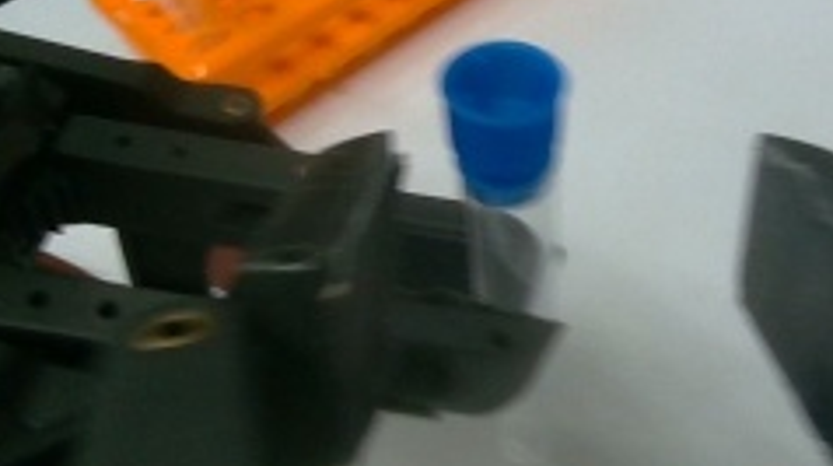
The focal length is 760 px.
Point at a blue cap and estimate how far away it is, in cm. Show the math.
Pixel: (505, 75)
Opposite edges: (502, 43), (502, 204)
Apparent size = 204 - 43 = 161 px
Real size ≈ 2.2 cm
Distance = focal length * real size / apparent size = 760 * 2.2 / 161 = 10.4 cm
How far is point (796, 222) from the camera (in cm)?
8.8
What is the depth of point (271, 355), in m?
0.069
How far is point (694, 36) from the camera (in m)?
0.334
